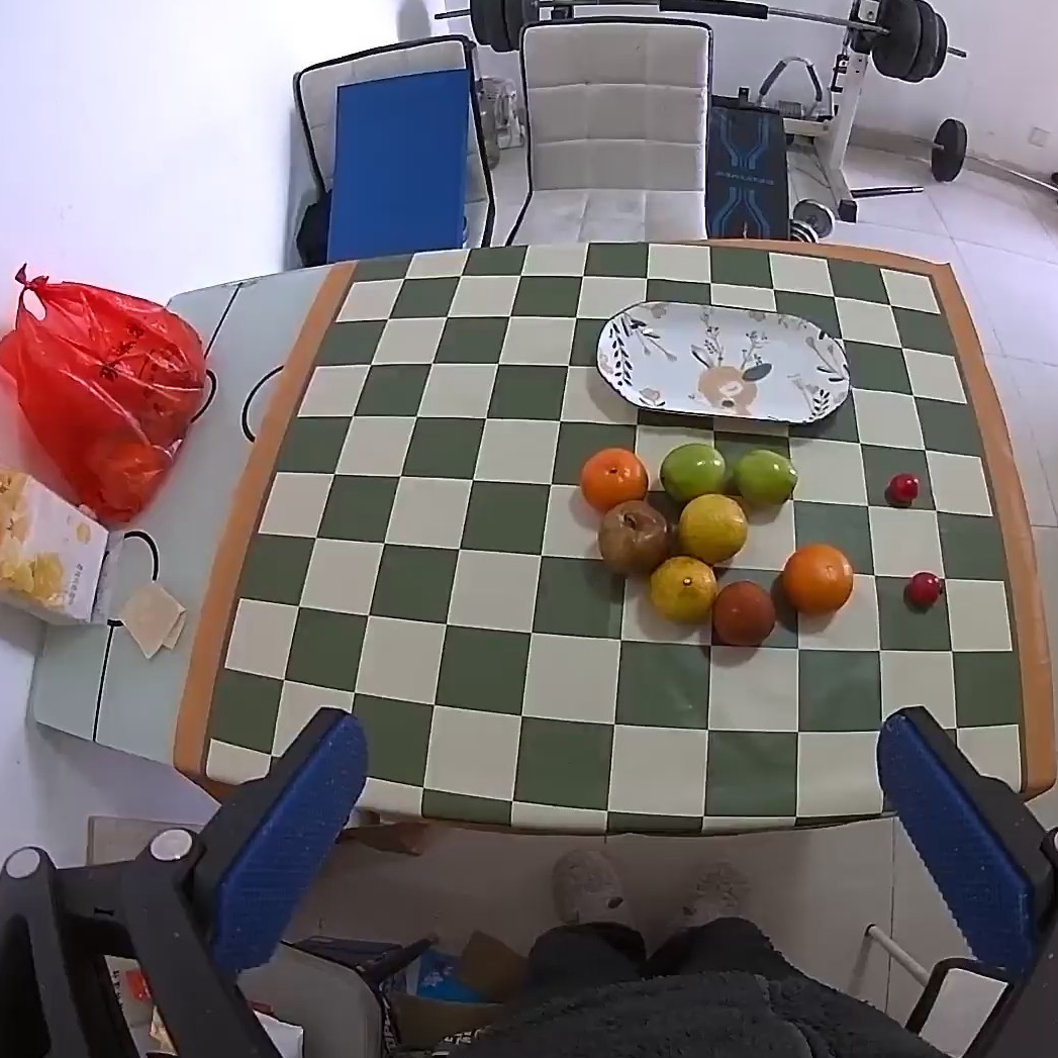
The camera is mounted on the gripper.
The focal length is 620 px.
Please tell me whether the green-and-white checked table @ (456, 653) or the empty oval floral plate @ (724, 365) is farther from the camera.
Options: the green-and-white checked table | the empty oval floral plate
the empty oval floral plate
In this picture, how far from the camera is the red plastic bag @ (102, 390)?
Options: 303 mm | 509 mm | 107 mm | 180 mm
509 mm
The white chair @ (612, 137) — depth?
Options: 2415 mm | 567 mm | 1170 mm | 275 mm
1170 mm
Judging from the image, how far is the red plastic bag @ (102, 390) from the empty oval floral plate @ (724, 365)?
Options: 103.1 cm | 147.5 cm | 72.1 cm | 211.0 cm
72.1 cm
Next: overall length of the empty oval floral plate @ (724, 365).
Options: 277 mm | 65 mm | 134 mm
277 mm
